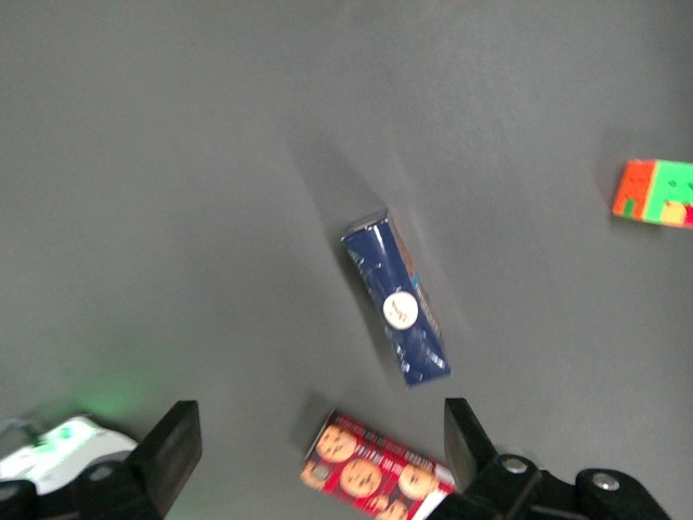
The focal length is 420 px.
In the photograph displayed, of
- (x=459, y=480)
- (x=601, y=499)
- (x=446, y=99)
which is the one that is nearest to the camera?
(x=601, y=499)

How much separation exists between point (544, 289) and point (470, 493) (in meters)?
0.35

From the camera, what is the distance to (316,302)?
42.5cm

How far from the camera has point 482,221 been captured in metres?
0.40

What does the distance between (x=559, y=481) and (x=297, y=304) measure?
338mm

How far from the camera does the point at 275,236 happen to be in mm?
410

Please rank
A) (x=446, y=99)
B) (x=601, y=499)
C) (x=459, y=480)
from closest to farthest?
(x=601, y=499) → (x=459, y=480) → (x=446, y=99)

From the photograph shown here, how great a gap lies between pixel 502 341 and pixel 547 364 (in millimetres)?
53

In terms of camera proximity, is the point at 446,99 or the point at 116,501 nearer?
the point at 116,501

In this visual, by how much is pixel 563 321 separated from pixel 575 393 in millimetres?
82

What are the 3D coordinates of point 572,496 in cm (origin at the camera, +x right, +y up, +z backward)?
(5.2, -5.4, -9.7)

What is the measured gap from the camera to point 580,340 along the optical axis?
0.42 meters

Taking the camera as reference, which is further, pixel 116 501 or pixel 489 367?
pixel 489 367

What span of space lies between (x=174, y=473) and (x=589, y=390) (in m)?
0.43

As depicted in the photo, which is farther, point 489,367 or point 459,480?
point 489,367

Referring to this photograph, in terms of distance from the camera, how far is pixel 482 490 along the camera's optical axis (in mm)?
94

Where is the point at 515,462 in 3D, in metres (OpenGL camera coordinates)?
(0.041, -0.048, -0.102)

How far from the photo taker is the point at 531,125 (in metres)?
0.37

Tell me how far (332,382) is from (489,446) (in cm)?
33.9

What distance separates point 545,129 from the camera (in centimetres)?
37.2

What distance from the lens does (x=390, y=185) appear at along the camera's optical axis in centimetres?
39.5

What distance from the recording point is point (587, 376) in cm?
42.6

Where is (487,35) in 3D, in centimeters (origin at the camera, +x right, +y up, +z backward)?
(11.9, 19.9, -36.0)
